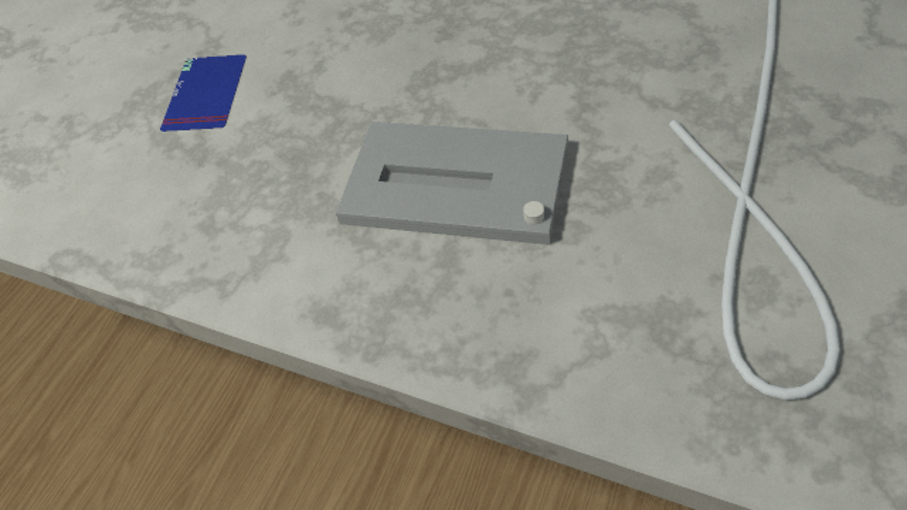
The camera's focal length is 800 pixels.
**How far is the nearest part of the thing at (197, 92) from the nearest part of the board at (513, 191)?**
about 4.8 in

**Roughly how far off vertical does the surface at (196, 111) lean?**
about 90°

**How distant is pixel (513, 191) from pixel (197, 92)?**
about 11.4 in

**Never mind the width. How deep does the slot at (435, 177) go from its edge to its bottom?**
about 0.3 in

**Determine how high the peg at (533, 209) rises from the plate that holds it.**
about 0.3 in

